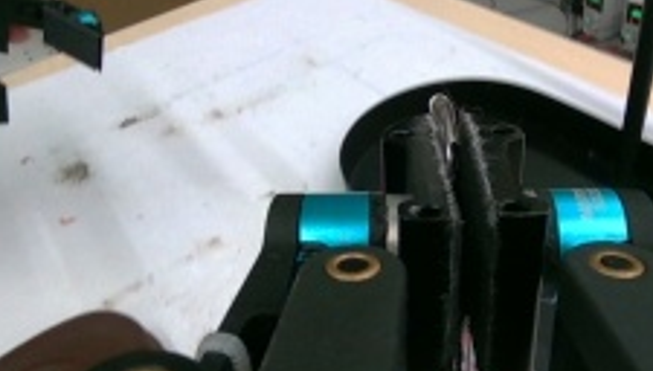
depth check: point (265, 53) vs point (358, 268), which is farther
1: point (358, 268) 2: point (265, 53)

2

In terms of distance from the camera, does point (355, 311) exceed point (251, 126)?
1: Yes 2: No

2

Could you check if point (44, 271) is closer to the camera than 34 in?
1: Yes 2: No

1

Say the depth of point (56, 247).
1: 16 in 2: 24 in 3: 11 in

1

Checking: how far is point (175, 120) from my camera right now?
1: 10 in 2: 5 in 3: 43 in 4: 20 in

4

